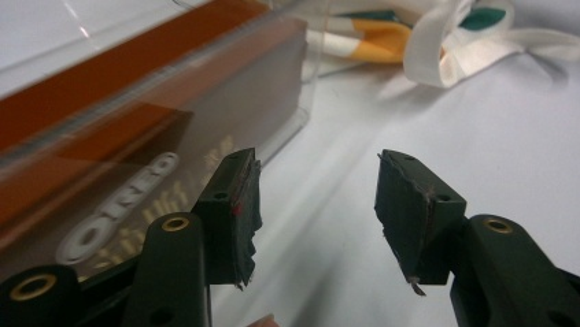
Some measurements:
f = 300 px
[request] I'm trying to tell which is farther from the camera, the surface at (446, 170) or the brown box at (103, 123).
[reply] The surface at (446, 170)
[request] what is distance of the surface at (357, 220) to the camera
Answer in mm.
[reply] 143 mm
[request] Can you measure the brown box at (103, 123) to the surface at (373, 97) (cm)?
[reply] 16.5 cm
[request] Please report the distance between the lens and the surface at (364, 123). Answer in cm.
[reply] 18.7 cm
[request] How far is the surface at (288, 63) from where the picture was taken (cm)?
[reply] 14.1 cm
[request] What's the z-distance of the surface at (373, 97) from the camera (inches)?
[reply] 8.0 in
